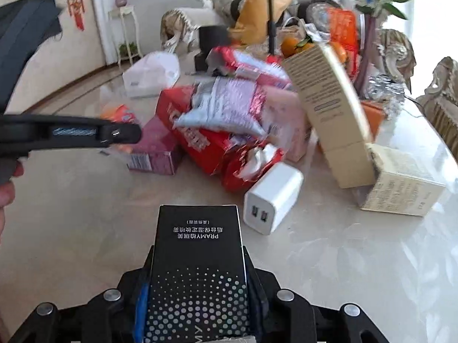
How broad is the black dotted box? roughly 3.7 cm
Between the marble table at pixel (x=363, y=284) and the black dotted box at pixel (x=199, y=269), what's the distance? roughly 13.1 cm
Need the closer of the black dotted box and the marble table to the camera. the black dotted box
